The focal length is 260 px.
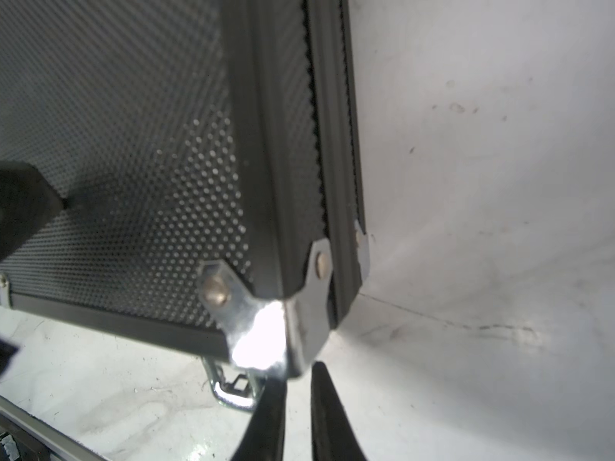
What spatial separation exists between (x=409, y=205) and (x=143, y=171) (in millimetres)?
82

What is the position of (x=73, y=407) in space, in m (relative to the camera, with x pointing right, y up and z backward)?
(-0.235, -0.165, -0.251)

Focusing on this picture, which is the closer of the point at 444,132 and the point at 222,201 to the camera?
the point at 222,201

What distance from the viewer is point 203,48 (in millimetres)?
48

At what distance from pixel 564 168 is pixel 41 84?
152mm

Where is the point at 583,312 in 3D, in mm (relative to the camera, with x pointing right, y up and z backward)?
(80, -22, -77)

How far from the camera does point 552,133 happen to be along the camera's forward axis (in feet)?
0.243

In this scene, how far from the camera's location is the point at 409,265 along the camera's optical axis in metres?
0.096

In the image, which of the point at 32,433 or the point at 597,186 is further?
the point at 32,433

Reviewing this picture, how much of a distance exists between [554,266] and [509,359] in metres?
0.031

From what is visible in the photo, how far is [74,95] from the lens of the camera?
0.067 meters

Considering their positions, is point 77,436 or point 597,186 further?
point 77,436

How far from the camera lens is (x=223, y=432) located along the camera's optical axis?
155 mm

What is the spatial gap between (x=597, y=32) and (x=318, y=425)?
0.392 feet

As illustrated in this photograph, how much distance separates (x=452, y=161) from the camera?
0.279ft

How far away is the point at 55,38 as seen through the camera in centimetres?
6.7

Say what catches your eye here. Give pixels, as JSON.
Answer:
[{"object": "latch", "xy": [234, 390]}]

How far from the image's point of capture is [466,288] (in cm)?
8.9
